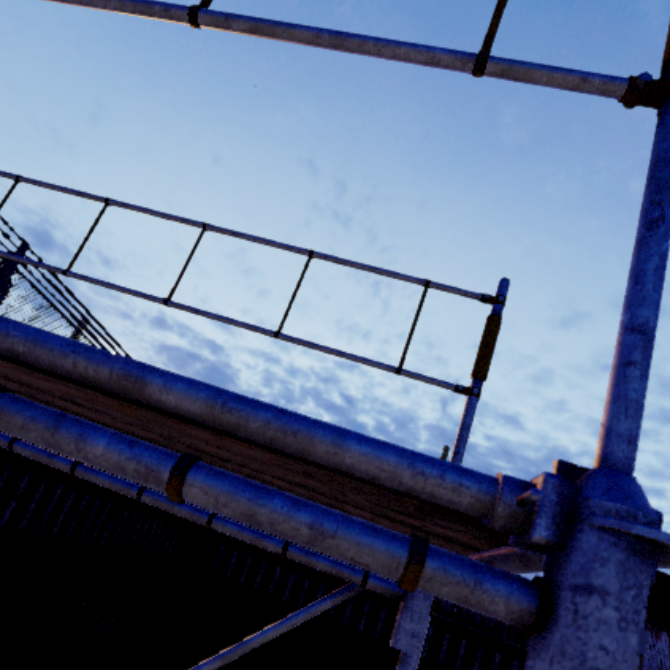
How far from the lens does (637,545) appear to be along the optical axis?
0.62 metres

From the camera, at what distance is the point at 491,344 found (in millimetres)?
2444

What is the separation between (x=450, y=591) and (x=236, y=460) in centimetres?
80

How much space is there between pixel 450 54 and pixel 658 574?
2752cm

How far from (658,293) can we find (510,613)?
53 cm

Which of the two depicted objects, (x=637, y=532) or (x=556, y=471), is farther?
(x=556, y=471)

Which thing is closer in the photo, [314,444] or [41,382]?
[314,444]

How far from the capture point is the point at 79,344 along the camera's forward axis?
81 cm

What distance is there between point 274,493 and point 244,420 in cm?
12

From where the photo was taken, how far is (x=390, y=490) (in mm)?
994

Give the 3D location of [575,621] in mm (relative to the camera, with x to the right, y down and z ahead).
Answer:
(284, 343, 586)

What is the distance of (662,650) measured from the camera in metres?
16.6

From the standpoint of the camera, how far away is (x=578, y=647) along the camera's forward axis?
57cm

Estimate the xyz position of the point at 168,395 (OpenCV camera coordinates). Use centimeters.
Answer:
(-26, 10, 76)

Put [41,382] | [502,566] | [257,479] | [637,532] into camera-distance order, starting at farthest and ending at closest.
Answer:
[257,479], [41,382], [502,566], [637,532]

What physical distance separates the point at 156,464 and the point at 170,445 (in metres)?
0.91

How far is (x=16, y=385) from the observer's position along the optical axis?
1.57 meters

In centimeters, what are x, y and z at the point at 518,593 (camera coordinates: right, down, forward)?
(23, 33, 63)

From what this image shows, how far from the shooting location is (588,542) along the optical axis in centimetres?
63

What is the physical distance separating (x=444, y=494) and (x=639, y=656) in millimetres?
278

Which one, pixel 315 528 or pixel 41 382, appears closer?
pixel 315 528

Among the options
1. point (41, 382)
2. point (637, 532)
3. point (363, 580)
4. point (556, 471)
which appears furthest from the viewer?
point (363, 580)

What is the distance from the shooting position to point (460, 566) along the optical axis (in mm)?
645
